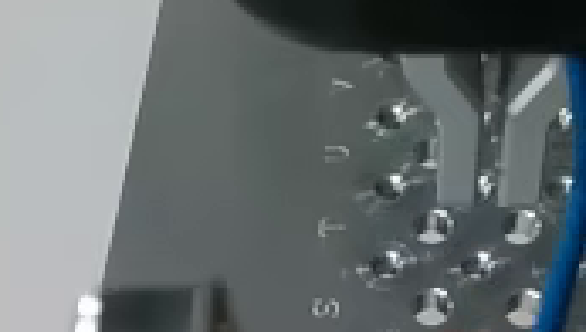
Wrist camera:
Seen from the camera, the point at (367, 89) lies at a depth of 25.4 centimeters.
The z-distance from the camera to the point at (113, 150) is 25.8 centimeters.
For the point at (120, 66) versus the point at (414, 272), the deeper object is the point at (120, 66).
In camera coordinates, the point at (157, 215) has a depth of 24.0 centimeters.
